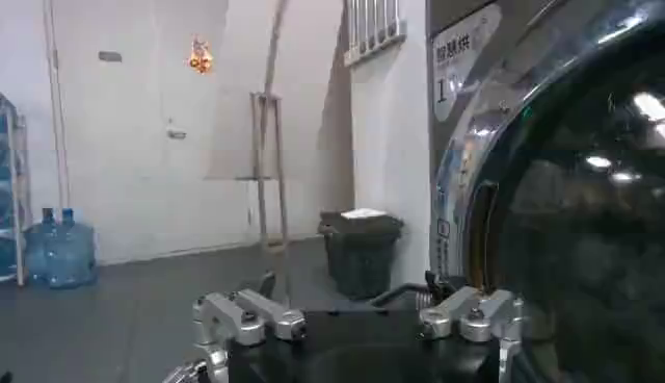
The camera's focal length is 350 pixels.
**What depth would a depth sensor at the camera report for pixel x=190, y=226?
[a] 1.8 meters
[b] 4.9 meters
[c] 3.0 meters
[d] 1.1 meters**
c

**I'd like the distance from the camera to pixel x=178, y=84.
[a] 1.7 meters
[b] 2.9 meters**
b

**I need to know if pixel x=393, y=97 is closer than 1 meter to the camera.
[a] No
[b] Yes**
a

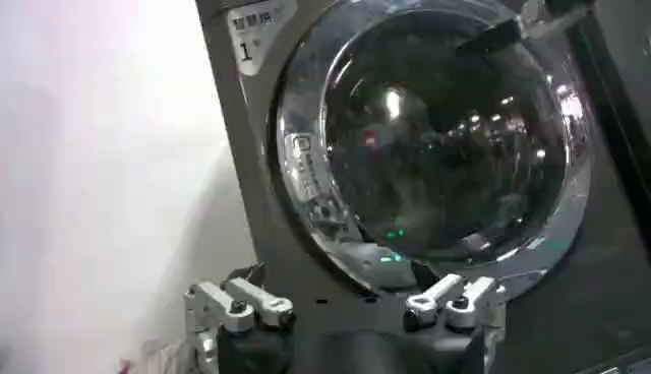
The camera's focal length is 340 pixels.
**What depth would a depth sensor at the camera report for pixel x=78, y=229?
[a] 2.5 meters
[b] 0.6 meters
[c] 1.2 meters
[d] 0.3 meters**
c

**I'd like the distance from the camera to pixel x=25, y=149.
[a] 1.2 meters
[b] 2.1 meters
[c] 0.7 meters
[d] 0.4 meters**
a

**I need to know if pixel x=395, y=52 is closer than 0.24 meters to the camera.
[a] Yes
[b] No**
b

